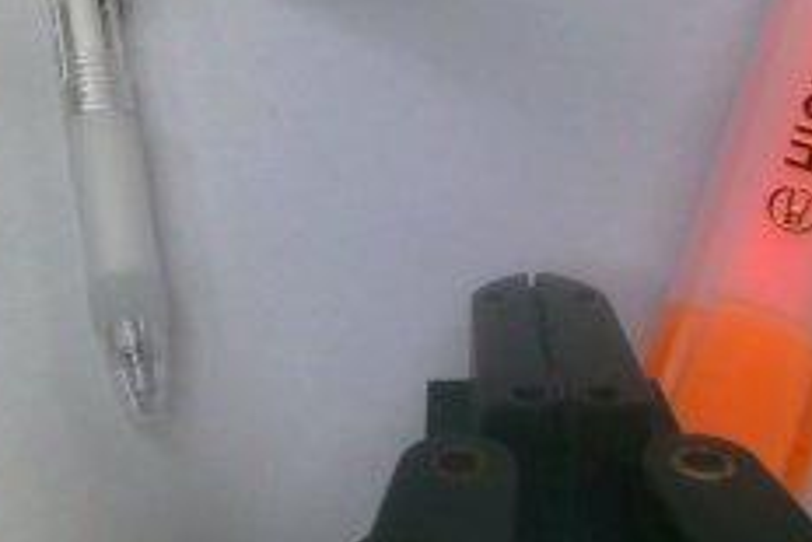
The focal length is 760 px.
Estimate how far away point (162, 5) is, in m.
0.146
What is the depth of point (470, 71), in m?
0.133
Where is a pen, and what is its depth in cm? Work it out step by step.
Location: (99, 138)
Edges: (69, 153), (142, 145)
Size in pixels = √((142 − 69)² + (153 − 145)²) = 73 px
True size ≈ 1.2 cm
Depth = focal length × true size ÷ size in pixels = 760 × 1.2 ÷ 73 = 12.5 cm
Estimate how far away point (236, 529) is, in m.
0.110
